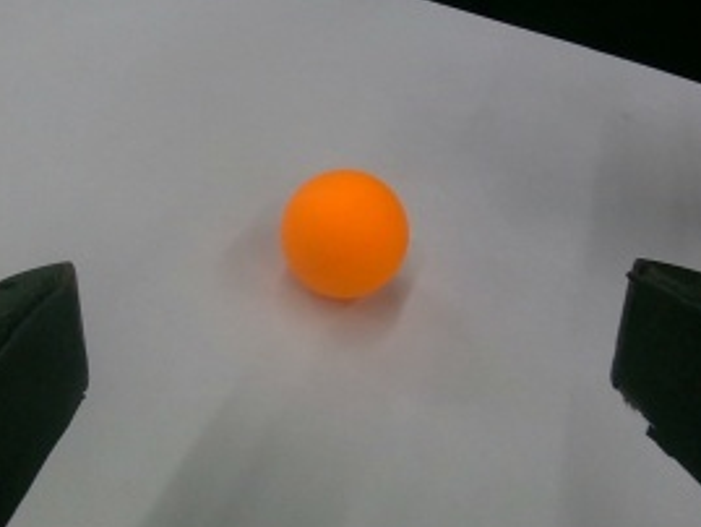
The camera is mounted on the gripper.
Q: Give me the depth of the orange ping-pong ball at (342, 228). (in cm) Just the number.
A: 16.1
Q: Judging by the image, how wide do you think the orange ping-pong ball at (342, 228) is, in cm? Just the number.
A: 3.7
